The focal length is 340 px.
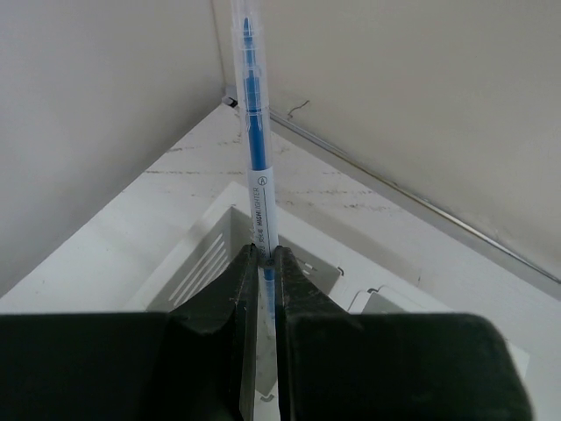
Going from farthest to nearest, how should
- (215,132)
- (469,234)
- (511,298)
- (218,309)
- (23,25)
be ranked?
(215,132)
(469,234)
(511,298)
(23,25)
(218,309)

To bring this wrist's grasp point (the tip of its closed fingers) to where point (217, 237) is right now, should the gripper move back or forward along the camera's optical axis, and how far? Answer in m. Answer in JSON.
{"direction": "forward", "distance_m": 0.055}

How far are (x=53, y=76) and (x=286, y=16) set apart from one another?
20.9 centimetres

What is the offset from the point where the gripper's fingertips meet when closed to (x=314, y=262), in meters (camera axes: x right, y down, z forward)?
(0.024, 0.011, 0.045)

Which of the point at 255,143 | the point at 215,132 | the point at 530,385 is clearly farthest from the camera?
the point at 215,132

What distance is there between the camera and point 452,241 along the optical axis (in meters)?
0.348

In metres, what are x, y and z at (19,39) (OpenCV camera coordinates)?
(-0.186, -0.124, 0.240)

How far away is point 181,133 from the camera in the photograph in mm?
436

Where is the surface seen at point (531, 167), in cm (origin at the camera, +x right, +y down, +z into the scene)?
(20.6, -4.0, 28.1)

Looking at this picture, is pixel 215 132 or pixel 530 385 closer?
pixel 530 385

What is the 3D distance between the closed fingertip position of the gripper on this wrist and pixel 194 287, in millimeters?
77

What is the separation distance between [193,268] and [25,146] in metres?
0.203

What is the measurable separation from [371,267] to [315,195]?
0.181m

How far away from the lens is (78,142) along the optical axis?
32.0 centimetres

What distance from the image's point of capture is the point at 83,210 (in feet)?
1.201

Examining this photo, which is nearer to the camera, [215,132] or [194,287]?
[194,287]

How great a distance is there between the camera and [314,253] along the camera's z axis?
0.631ft

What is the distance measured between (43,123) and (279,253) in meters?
0.265

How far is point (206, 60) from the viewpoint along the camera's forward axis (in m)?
0.407

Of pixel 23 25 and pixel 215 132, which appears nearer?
pixel 23 25

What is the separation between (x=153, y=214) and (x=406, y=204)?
0.267 meters

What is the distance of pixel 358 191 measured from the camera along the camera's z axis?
0.369 meters

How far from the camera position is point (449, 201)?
1.196ft

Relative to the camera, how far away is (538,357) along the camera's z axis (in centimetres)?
29.8

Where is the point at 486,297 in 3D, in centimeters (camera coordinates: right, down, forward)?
(19.3, 7.8, 32.1)

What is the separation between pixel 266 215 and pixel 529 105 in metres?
0.229

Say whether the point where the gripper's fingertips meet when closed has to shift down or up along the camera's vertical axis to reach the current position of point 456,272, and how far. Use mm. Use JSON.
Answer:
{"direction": "down", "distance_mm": 39}
